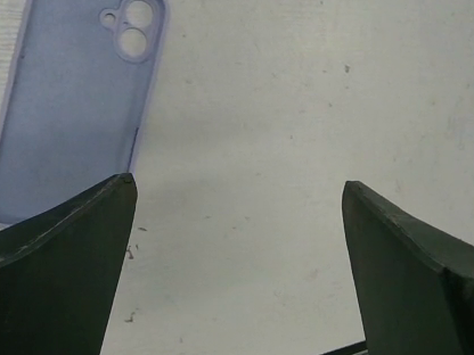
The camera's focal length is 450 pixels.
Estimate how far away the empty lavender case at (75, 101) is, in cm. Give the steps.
True span ≈ 7.7 cm
Opposite edges: (7, 85), (144, 117)
Span in pixels = √((144 - 7)² + (117 - 85)²) = 141 px
Depth = focal length · true span / span in pixels = 450 · 7.7 / 141 = 24.6 cm
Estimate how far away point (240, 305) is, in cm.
31.4
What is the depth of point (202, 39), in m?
0.287
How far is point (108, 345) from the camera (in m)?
0.278
